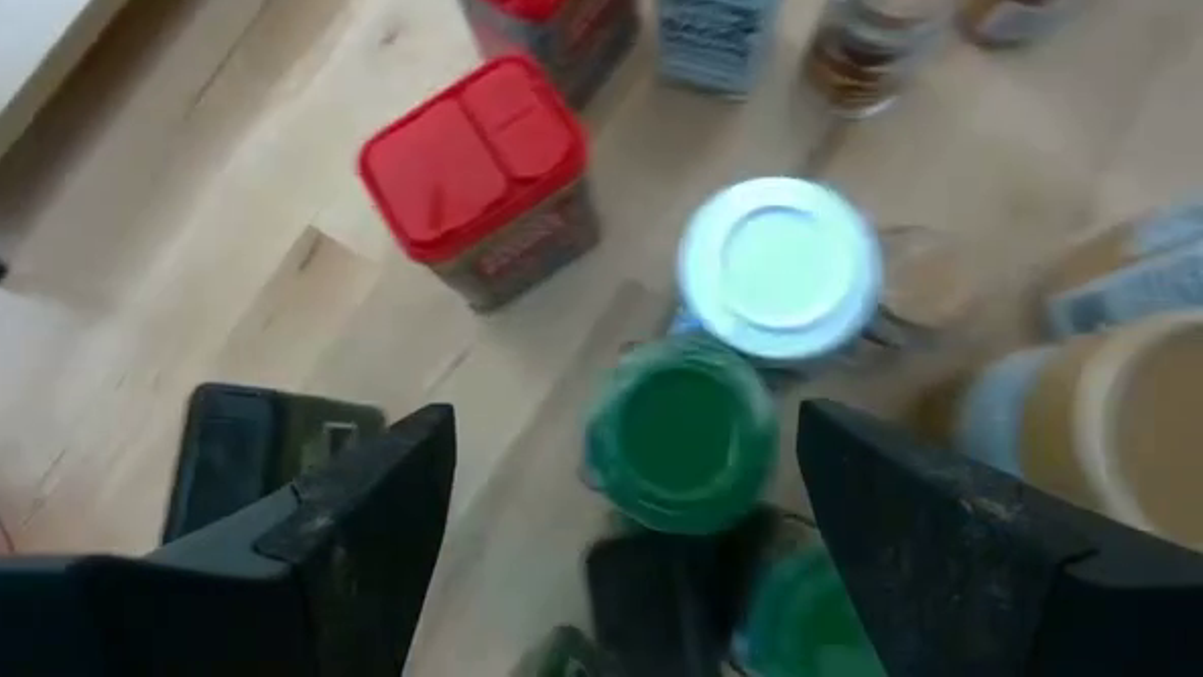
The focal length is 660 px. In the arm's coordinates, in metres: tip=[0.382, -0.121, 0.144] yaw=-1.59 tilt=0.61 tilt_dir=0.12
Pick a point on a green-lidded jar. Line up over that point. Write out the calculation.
Green-lidded jar: at (681, 436)
Going straight down, the gripper lands at: (621, 446)
Error right in the picture ≈ 0.014 m
Error up in the picture ≈ 0.002 m
Picture right, in the arm's axes = (cos(yaw), sin(yaw)) = (cos(-1.59), sin(-1.59)) = (-0.019, -1.000)
Picture up, in the arm's axes = (-sin(yaw), cos(yaw)) = (1.000, -0.019)
Move = error right × picture right + error up × picture up = 0.014 × (-0.019, -1.000) + 0.002 × (1.000, -0.019) = (0.002, -0.014) m
Target = tip + move = (0.382, -0.121) + (0.002, -0.014) = (0.384, -0.135) m
Length of the move = √(0.002² + (-0.014)²) = 0.014 m
Lined up already (within 0.02 m)? 0.014 < 0.02, so yes
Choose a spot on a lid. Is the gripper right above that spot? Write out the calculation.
Lid: at (482, 151)
Going straight down, the gripper lands at: (621, 446)
Error right in the picture ≈ -0.040 m
Error up in the picture ≈ 0.088 m
Picture right, in the arm's axes = (cos(yaw), sin(yaw)) = (cos(-1.59), sin(-1.59)) = (-0.019, -1.000)
Picture up, in the arm's axes = (-sin(yaw), cos(yaw)) = (1.000, -0.019)
Move = error right × picture right + error up × picture up = -0.040 × (-0.019, -1.000) + 0.088 × (1.000, -0.019) = (0.089, 0.038) m
Target = tip + move = (0.382, -0.121) + (0.089, 0.038) = (0.471, -0.083) m
Length of the move = √(0.089² + 0.038²) = 0.097 m
Lined up (within 0.02 m)? 0.097 ≥ 0.02, so no
